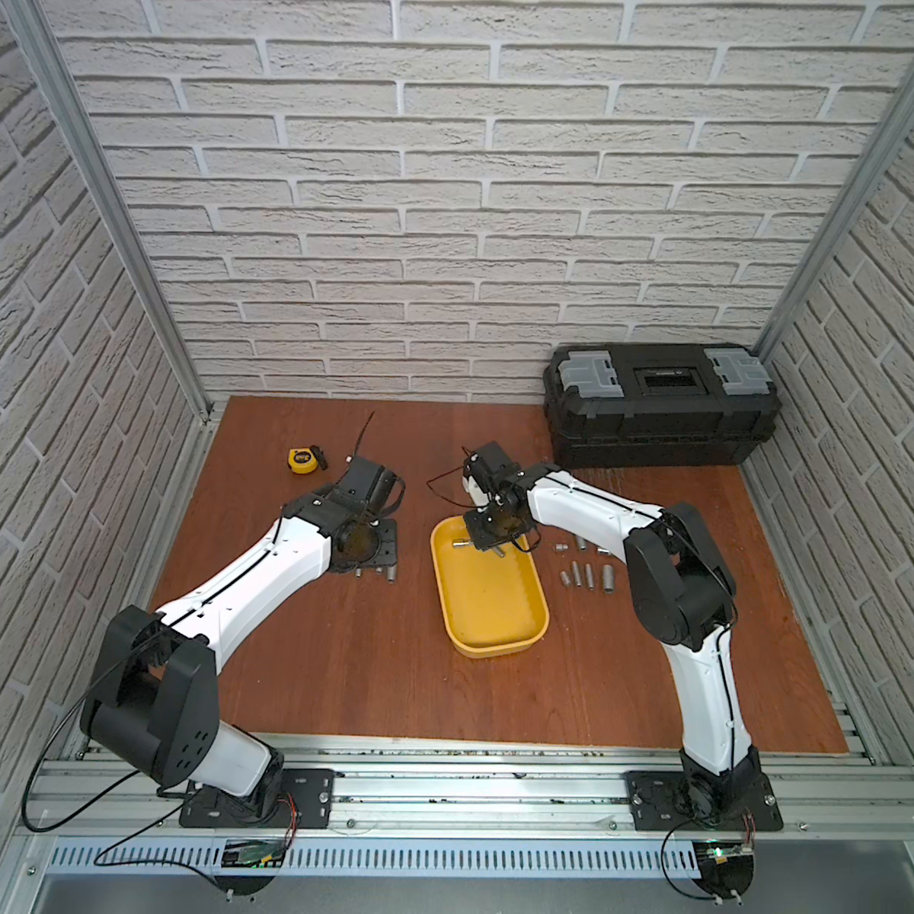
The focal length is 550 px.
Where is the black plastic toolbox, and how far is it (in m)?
(606, 404), 1.007 m
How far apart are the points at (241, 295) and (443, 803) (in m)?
0.929
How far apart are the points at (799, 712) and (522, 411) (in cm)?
72.7
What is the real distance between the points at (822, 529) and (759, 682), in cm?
30.6
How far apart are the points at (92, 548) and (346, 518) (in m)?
0.530
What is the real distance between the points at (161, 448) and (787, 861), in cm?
121.8
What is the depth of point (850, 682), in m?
0.909
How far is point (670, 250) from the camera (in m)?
0.986
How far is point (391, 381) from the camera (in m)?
1.215
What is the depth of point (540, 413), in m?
1.223
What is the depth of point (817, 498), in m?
0.982
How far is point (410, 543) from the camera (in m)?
1.019
